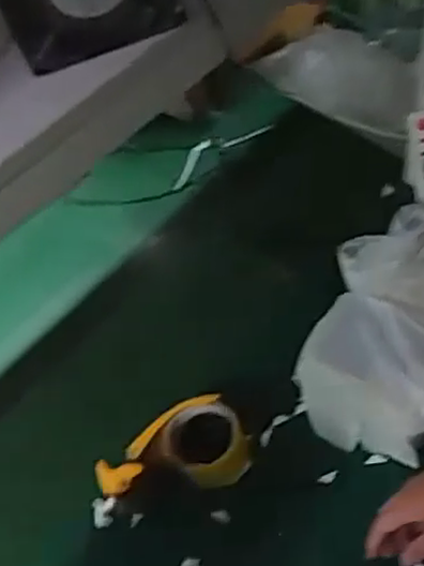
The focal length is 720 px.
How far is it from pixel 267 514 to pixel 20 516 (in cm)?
29.6

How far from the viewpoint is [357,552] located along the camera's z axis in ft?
2.835

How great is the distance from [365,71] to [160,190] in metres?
0.421

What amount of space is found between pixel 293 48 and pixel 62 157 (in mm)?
790

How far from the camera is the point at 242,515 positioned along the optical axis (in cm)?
86.1

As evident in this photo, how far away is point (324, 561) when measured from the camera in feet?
2.833

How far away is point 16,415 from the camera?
0.920 metres

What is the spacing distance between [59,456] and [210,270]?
32.1cm

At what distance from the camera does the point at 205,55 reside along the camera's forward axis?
2.022 feet

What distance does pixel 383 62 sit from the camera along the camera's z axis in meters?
1.289

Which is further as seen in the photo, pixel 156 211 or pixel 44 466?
pixel 156 211

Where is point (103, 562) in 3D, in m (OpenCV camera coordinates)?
(-0.132, 0.337, 0.848)

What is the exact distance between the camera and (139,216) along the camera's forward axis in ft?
3.742

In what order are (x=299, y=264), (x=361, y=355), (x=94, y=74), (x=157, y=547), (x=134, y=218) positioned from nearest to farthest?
(x=94, y=74), (x=361, y=355), (x=157, y=547), (x=299, y=264), (x=134, y=218)

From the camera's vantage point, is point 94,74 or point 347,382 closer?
point 94,74

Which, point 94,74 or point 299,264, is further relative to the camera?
point 299,264

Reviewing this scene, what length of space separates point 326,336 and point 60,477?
37.6 centimetres

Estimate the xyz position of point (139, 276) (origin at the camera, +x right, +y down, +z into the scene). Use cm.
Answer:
(-9.6, -0.5, 102.1)

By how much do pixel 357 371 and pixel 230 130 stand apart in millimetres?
512

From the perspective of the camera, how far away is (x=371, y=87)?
1.263 metres

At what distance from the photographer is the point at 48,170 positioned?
0.567 metres

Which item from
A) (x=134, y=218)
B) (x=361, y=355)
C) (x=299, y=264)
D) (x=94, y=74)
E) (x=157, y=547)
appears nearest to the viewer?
(x=94, y=74)

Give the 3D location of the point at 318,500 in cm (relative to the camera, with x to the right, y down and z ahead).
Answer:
(13.3, 27.3, 87.1)
